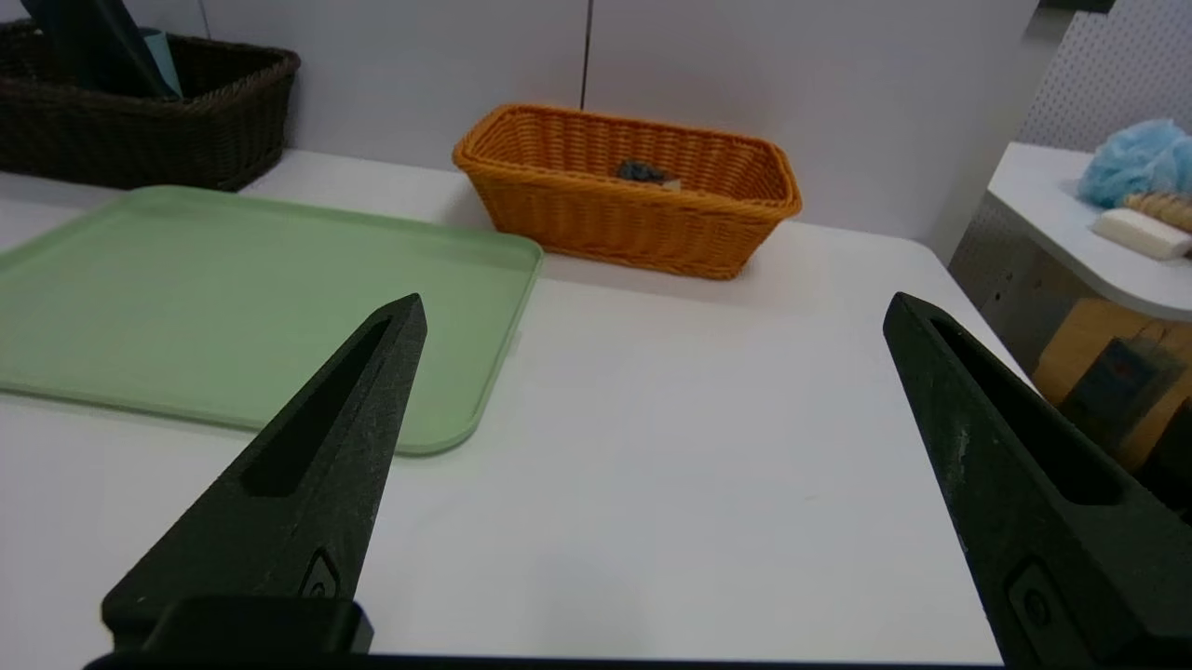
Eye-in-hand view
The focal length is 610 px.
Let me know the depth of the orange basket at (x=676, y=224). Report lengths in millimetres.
The camera is 499 millimetres from the orange basket at (x=676, y=224).

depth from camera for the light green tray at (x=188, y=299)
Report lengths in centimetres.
Depth: 42.9 centimetres.

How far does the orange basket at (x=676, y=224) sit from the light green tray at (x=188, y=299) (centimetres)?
About 37.0 centimetres, straight-line.

